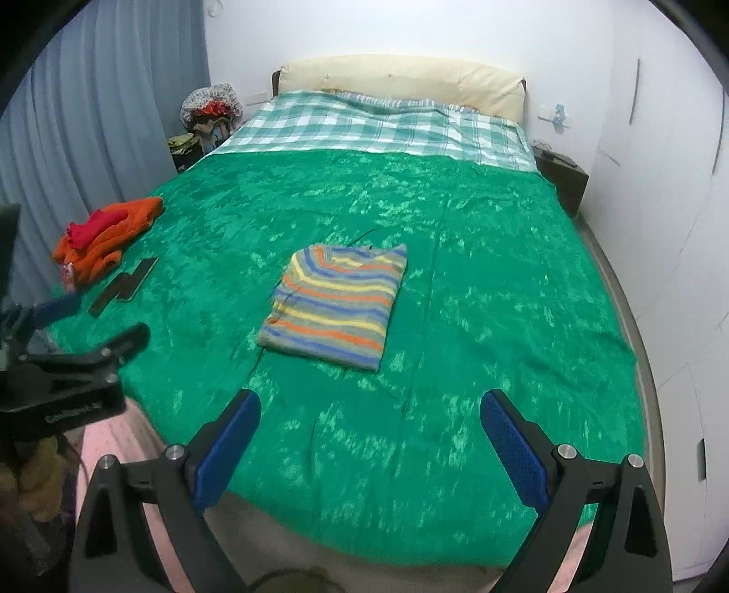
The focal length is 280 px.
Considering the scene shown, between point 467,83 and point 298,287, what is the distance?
5.514 feet

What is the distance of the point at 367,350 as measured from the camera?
1.294ft

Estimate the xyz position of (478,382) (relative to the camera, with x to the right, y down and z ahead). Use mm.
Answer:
(159, 103, 358)

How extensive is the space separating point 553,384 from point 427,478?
0.234m

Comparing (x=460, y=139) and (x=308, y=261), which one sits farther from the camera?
(x=460, y=139)

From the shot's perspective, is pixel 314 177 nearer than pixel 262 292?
No

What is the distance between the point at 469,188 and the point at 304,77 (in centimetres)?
158.7

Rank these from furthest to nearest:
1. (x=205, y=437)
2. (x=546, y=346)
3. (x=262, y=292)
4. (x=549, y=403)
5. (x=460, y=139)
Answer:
(x=460, y=139) > (x=262, y=292) > (x=546, y=346) > (x=549, y=403) > (x=205, y=437)

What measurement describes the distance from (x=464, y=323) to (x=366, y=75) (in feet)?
5.755

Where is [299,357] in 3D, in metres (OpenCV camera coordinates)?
(-0.098, 0.072, 0.400)

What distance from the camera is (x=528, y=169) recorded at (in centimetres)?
96.3

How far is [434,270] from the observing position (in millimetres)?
512

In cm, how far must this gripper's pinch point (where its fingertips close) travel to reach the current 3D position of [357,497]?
23.0

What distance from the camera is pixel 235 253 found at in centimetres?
58.7

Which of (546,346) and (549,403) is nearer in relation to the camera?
(549,403)

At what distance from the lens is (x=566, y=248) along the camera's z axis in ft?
1.803

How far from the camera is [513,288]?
471 millimetres

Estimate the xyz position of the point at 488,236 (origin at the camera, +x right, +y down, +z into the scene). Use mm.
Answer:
(286, -169, 585)

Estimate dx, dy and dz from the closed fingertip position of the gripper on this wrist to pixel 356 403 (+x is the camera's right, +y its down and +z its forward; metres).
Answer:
(-0.013, 0.088, 0.221)

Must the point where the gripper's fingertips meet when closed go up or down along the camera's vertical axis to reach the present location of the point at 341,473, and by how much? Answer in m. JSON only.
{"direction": "down", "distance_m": 0.159}

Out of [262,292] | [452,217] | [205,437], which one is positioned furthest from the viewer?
[452,217]

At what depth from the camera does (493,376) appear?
0.361 metres

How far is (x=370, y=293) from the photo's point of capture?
1.557 feet

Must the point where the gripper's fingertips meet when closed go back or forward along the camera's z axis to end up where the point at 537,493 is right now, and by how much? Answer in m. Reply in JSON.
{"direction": "back", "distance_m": 0.071}

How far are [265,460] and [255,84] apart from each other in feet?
8.744

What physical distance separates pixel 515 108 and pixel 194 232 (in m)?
1.851

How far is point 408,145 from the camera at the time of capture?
114.3 centimetres
